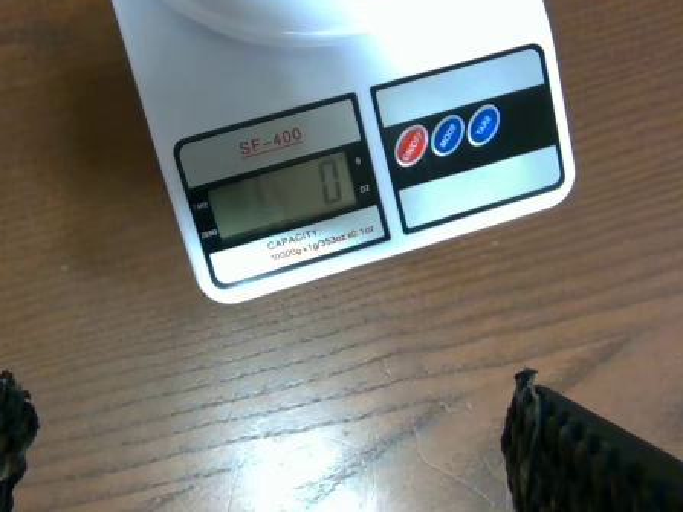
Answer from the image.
Query: Would the display have to move leftward in the image to sit directly above or below the blue tare button at (446, 136)?
Result: No.
Query: Project the centers of the blue tare button at (446, 136) and the display onto the image's horizontal axis. Which end of the resulting interval, right or left, comes from the display?
Result: Left.
